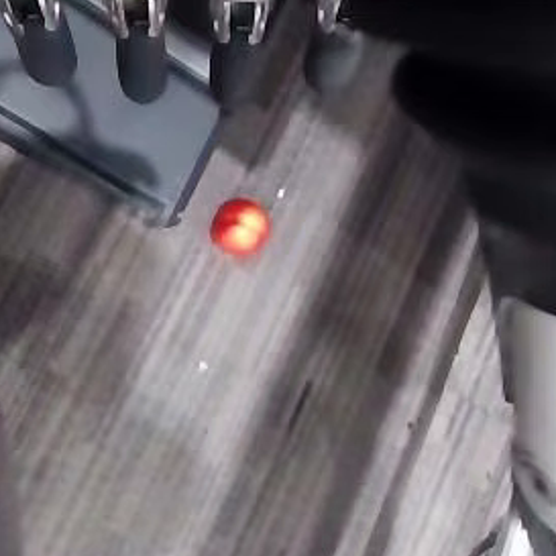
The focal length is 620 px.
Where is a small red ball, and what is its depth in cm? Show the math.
Location: (239, 231)
Endpoints: (213, 220), (268, 233)
Span in the image = √((268 − 213)² + (233 − 220)²) = 57 px
Real span ≈ 5.3 cm
Depth = focal length × real span / span in the image = 620 × 5.3 / 57 = 57.6 cm
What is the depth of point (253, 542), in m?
0.62
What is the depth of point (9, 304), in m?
0.54
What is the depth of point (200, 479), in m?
0.59
